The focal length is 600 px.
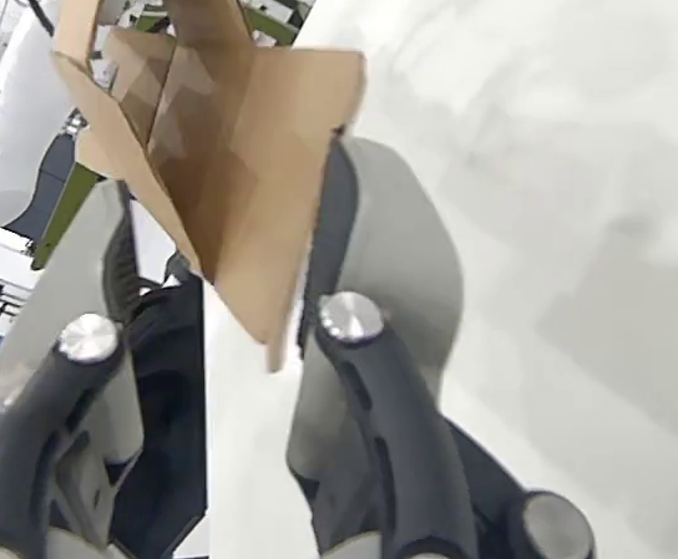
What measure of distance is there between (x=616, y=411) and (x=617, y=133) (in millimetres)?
109

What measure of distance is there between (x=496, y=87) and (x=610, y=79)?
76 mm

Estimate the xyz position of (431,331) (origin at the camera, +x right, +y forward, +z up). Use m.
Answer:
(0.014, 0.094, -0.007)

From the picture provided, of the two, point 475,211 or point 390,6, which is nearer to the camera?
point 475,211

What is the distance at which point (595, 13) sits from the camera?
0.278 metres

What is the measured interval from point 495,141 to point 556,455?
157 mm

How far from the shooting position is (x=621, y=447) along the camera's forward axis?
0.217 m

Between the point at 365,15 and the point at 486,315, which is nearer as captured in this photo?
the point at 486,315

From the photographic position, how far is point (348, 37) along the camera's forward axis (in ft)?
1.764

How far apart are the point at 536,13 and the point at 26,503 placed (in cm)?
33.3

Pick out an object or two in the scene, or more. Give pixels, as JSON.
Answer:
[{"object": "carton", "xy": [242, 152]}]

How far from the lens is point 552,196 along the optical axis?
0.273 metres

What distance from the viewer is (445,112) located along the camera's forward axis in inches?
14.39

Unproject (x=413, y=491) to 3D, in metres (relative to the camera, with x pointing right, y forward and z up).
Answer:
(0.008, 0.072, -0.023)

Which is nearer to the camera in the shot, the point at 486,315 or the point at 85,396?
the point at 85,396

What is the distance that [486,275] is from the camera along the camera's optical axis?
297mm

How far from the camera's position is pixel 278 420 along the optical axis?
44.3 cm

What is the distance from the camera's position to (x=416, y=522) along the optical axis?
0.070 metres
